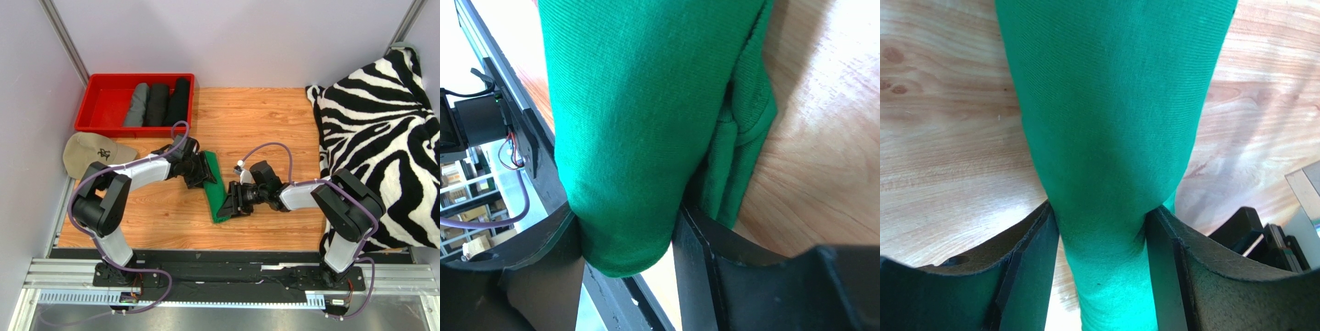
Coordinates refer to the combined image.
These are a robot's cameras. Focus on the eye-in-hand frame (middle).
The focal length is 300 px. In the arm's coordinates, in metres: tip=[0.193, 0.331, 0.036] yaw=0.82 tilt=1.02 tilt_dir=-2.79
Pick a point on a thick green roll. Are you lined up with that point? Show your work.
Thick green roll: at (637, 121)
Where the gripper would land if lowered straight down: (665, 182)
Offset right in the picture ≈ 0.033 m (as if seen from straight overhead; perspective puts the point's pixel left of the landing spot)
Offset up in the picture ≈ 0.054 m
Picture right, in the arm's axes = (cos(yaw), sin(yaw)) = (cos(0.82), sin(0.82)) = (0.682, 0.731)
Picture up, in the arm's axes = (-sin(yaw), cos(yaw)) = (-0.731, 0.682)
Move = offset right * picture right + offset up * picture up = 0.033 * (0.682, 0.731) + 0.054 * (-0.731, 0.682) = (-0.017, 0.061) m
Goal = tip + move = (0.193, 0.331) + (-0.017, 0.061) = (0.176, 0.392) m
Distance to move = sqrt((-0.017)^2 + 0.061^2) = 0.063 m
Lined up (within 0.02 m)? 0.063 >= 0.02, so no
